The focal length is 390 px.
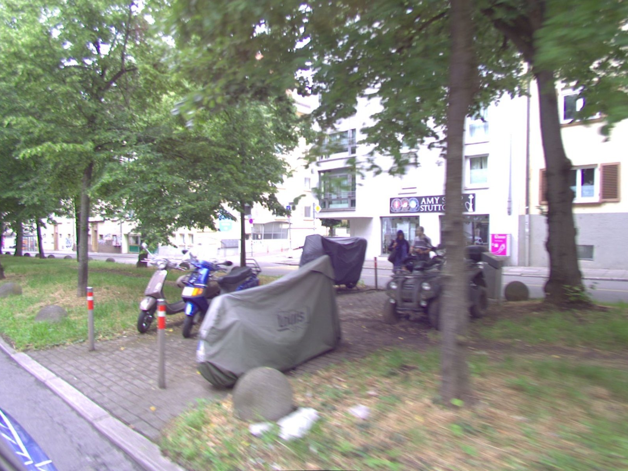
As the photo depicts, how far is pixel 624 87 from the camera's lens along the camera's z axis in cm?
267

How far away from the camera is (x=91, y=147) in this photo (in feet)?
26.5

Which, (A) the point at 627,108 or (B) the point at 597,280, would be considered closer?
(A) the point at 627,108

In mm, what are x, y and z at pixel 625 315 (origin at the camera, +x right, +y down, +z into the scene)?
(4230, 1053, 5238)

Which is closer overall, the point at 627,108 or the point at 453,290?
the point at 627,108

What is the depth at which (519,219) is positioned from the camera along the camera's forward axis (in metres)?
16.2

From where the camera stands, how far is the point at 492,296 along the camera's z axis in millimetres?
6631

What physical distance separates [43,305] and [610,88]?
9683 mm

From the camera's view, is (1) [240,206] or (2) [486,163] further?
(2) [486,163]

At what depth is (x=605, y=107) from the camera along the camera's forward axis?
2.89m

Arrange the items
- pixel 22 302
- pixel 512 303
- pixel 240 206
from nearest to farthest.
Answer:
pixel 512 303 < pixel 22 302 < pixel 240 206

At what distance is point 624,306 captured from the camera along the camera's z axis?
6031 mm

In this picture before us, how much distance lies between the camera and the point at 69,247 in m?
56.2

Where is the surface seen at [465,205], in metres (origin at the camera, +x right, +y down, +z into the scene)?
(1.18, -0.23, 3.04)

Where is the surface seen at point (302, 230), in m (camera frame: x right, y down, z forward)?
(-1.08, -0.41, 36.17)

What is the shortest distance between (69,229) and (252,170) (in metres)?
54.0

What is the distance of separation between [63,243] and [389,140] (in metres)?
66.4

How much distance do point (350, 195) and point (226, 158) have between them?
1127 centimetres

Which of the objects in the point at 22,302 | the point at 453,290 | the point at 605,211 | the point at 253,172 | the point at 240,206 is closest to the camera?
the point at 453,290

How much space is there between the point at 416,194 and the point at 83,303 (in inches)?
604

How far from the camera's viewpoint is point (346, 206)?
70.8ft

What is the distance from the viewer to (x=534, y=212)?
15842 millimetres

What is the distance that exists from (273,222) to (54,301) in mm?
27572
